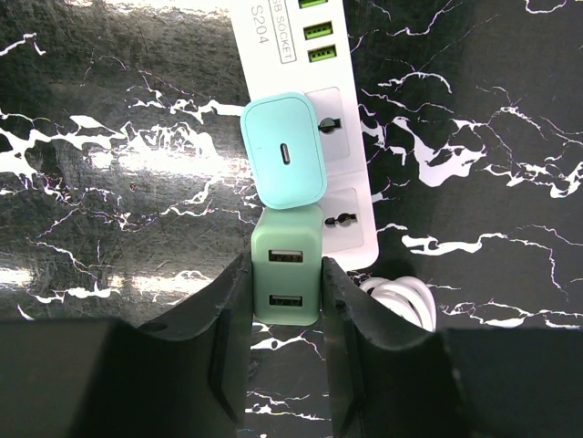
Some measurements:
[request] How long is the teal plug near (286, 237), measured along its longest visible side?
[reply] close to 4.4 cm
[request] the depth at the white power strip?
[reply] Its depth is about 15.8 cm.
[request] Tell me the distance from the viewpoint to the teal plug near (286, 237).
[reply] 12.7 cm.
